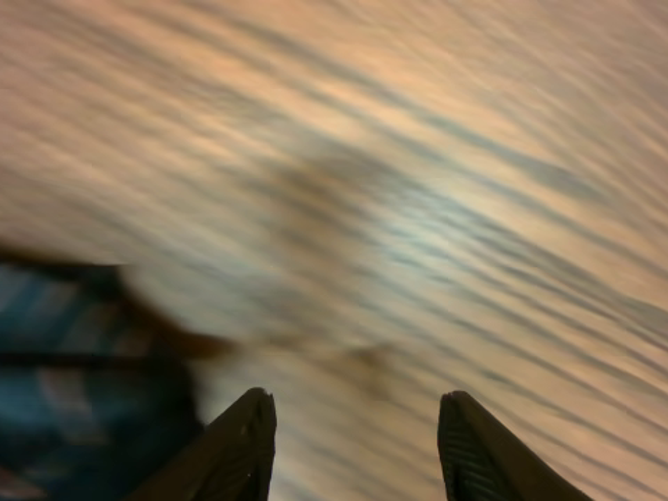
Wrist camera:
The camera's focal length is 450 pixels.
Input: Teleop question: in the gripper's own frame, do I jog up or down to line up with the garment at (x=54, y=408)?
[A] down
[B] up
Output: [A]
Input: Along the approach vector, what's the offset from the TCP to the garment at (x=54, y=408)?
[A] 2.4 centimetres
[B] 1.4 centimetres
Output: [A]
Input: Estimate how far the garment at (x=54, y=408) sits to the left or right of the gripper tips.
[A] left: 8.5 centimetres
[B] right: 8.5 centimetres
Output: [A]
